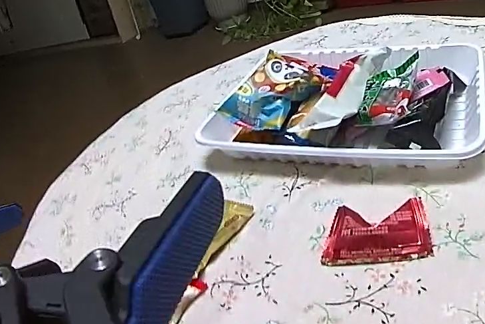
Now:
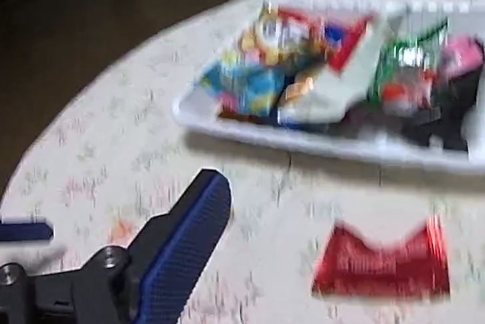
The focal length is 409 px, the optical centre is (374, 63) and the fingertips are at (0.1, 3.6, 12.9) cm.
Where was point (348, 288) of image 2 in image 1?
[351, 256]
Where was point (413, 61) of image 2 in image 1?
[393, 86]
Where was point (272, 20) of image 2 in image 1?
[278, 60]
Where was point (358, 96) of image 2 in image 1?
[351, 113]
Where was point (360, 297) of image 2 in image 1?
[361, 262]
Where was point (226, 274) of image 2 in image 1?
[249, 255]
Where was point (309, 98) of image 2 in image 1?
[312, 117]
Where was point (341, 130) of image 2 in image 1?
[339, 143]
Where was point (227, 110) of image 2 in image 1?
[244, 131]
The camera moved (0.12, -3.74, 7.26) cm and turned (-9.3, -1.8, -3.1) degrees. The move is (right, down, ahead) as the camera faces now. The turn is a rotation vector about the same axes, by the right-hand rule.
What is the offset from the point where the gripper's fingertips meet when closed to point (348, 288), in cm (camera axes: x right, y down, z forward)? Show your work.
In image 1: (351, 256)
Lens distortion: too large to triangulate
Estimated depth ≈ 19.5 cm
Right of the camera ≈ -1.4 cm
Down from the camera ≈ 12.1 cm
From the fingertips = (right, down, depth) - fingertips = (-1.4, 12.1, 19.5) - (0.1, 3.6, 12.9) = (-1.5, 8.5, 6.6) cm
Is that point where the fingertips would close? no
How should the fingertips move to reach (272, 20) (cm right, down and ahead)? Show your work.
In image 1: (278, 60)
Lens distortion: small
With the camera's turn undone = (278, 60) rotated by (9.3, 1.8, 3.1) degrees = (292, -12)
Parallax in y = -12 - 20 = -32 px
Pixels from centre = -12 - 63 = -75 px
Depth = (focal length · move down - pixels from centre · move ahead) / parallax = (409 · (-3.74) - (-75) · 7.26) / (-32) = (-1529.66 - (-544.5)) / (-32) = -985.16 / (-32) = 30.8 cm
Right of the camera ≈ -7.9 cm
Down from the camera ≈ -3.3 cm
From the fingertips = (right, down, depth) - fingertips = (-7.9, -3.3, 30.8) - (0.1, 3.6, 12.9) = (-8.0, -6.9, 17.9) cm
Is that point where the fingertips would close? no
